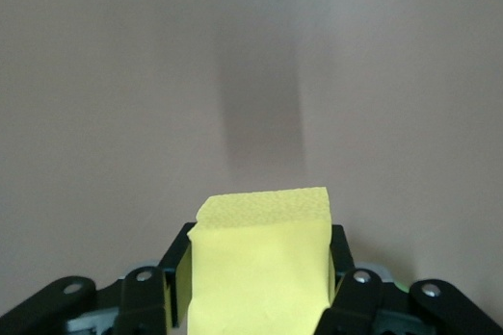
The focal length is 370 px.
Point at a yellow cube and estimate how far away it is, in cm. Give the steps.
Location: (258, 267)
Edge pixels: (192, 265), (331, 265)
Apparent size = 331 - 192 = 139 px
True size ≈ 5.1 cm
Distance = focal length · true size / apparent size = 370 · 5.1 / 139 = 13.6 cm
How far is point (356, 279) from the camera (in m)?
0.115
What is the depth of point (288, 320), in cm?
12.8
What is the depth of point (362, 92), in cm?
31.6
